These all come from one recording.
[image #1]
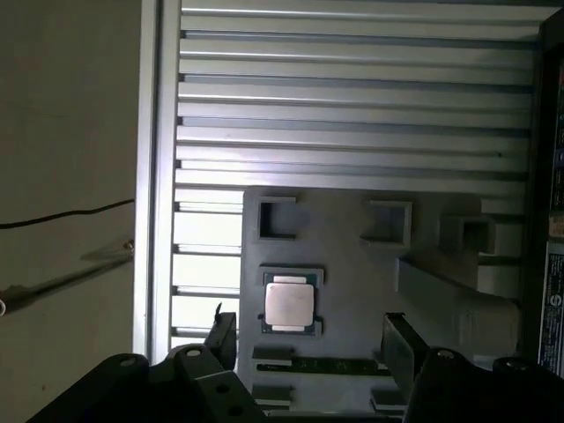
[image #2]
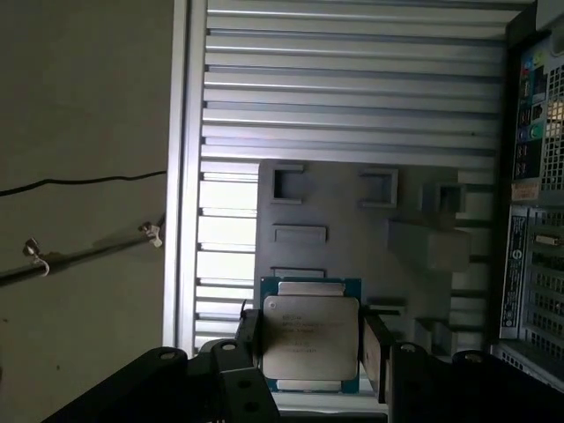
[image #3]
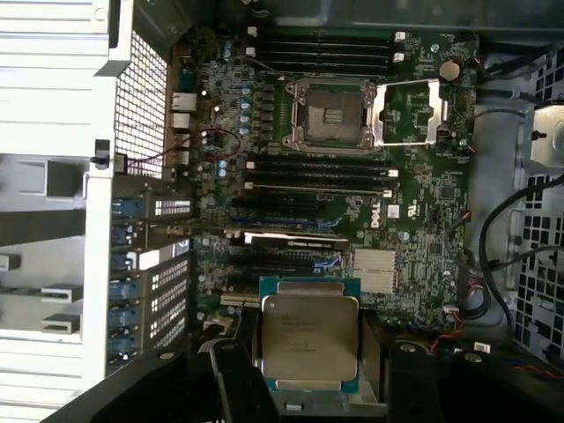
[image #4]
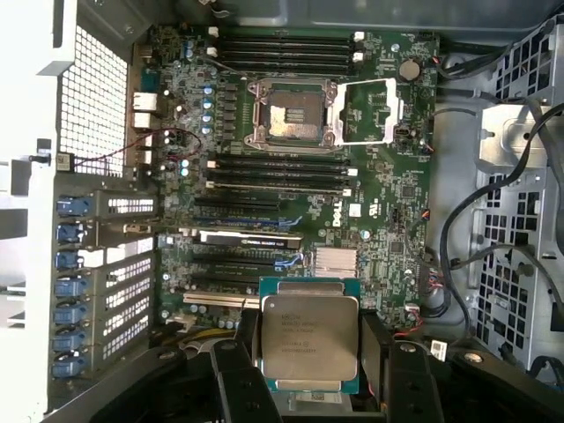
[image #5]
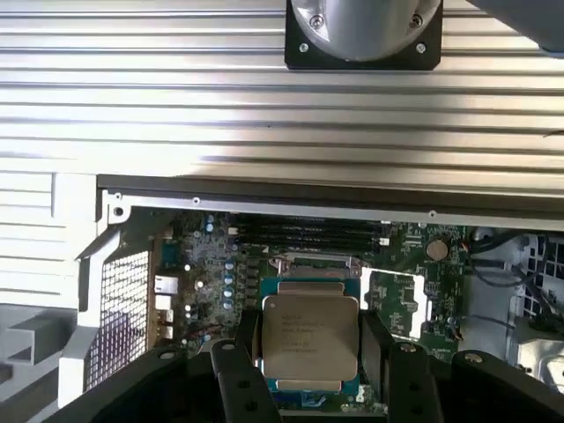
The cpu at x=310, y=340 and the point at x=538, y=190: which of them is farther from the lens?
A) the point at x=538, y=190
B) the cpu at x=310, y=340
A

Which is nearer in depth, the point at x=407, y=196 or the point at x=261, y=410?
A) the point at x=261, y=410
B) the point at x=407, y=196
A

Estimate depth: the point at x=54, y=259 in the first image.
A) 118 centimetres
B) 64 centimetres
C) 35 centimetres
A

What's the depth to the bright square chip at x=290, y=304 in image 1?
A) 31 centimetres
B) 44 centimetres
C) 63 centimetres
A

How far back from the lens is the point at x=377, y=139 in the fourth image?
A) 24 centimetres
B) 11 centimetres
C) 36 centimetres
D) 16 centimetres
C

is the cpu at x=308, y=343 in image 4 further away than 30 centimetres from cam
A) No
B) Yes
A

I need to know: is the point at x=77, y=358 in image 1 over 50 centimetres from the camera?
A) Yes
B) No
A

